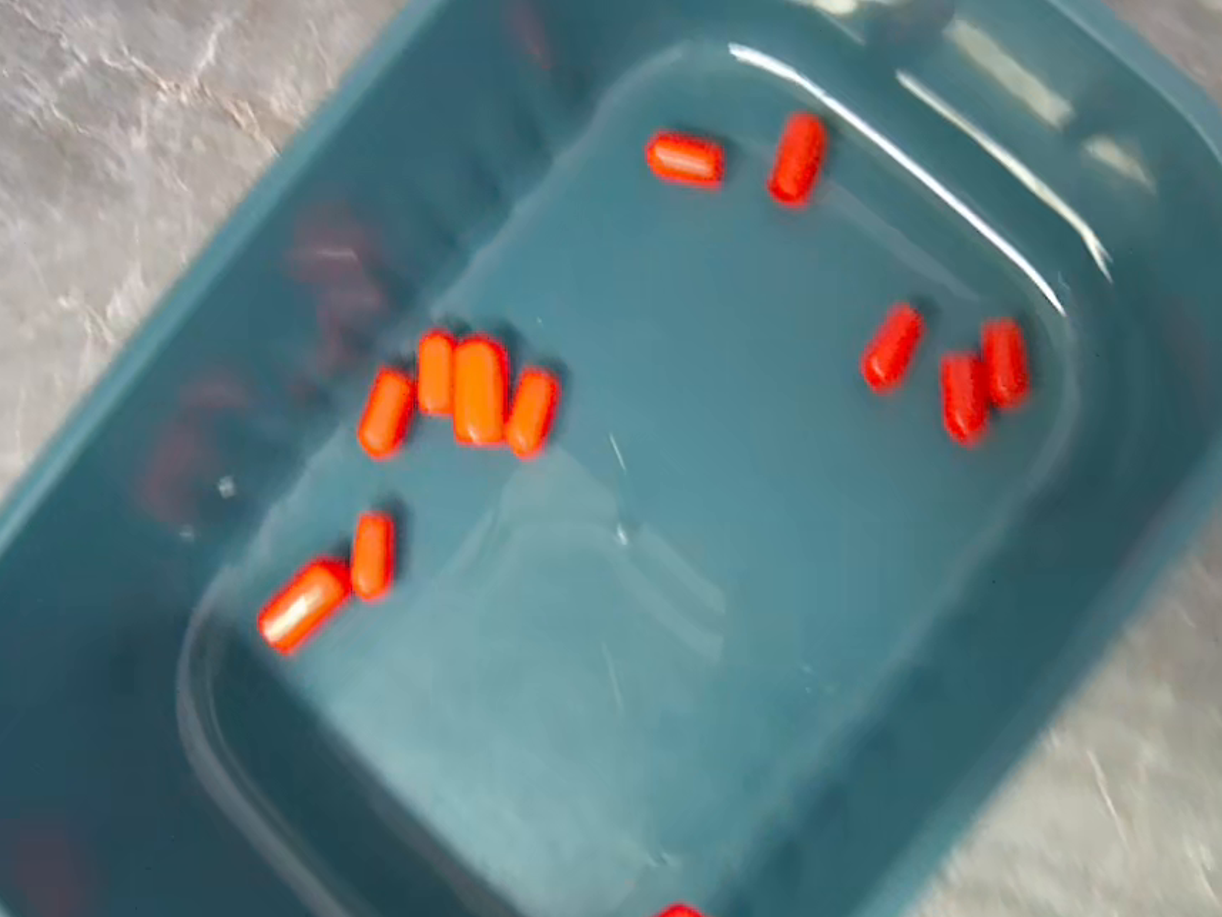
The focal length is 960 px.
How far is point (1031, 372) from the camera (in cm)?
22.3
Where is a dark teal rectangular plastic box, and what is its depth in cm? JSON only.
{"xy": [729, 638], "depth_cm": 22.4}
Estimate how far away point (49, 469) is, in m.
0.178
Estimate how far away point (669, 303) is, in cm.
23.3
